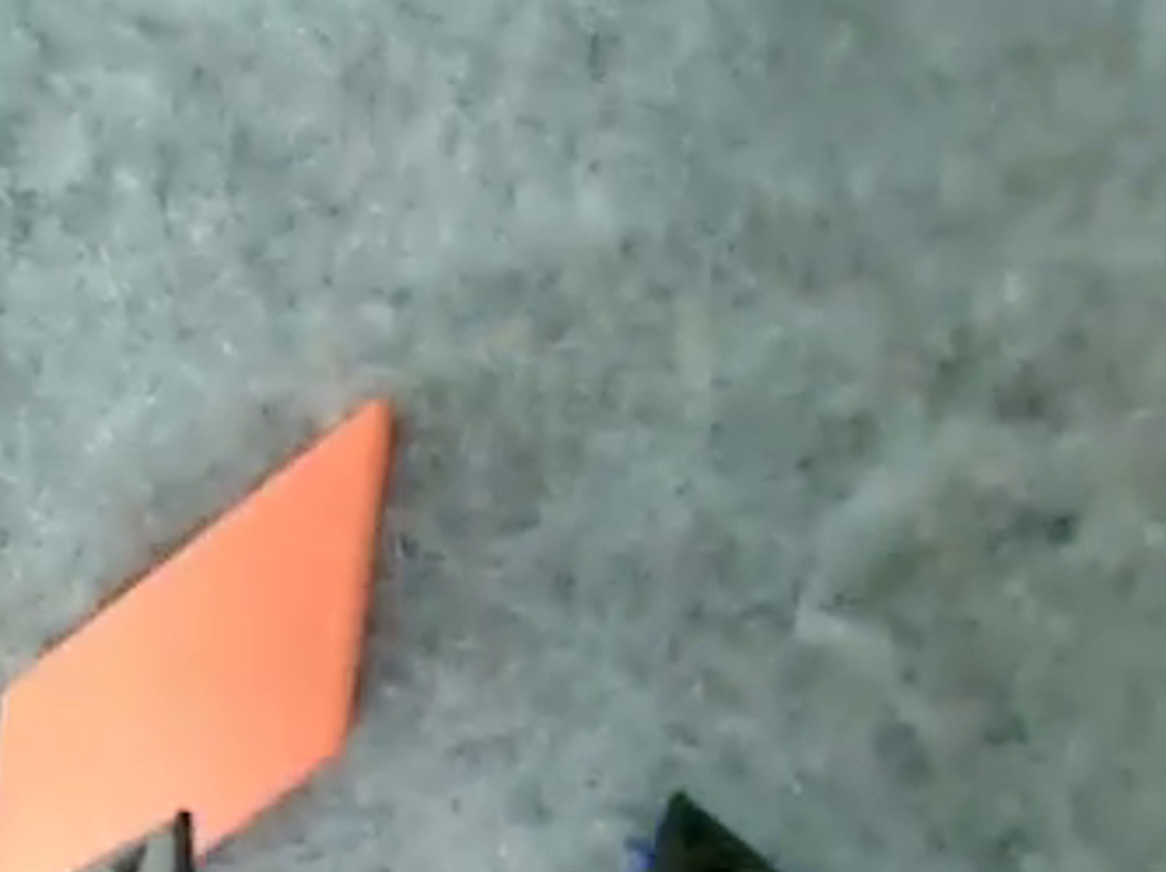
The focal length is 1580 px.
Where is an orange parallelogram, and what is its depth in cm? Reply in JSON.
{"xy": [201, 698], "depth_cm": 16.0}
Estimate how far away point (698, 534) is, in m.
0.161
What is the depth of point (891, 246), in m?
0.157
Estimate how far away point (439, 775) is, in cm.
16.5
